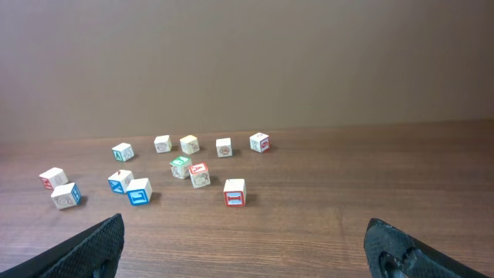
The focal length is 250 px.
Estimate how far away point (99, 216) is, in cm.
39.5
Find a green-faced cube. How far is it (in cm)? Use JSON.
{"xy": [181, 163], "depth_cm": 46.2}
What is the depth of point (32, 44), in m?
0.604
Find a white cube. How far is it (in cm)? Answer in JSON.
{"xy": [54, 177], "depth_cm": 47.5}
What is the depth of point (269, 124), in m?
0.628
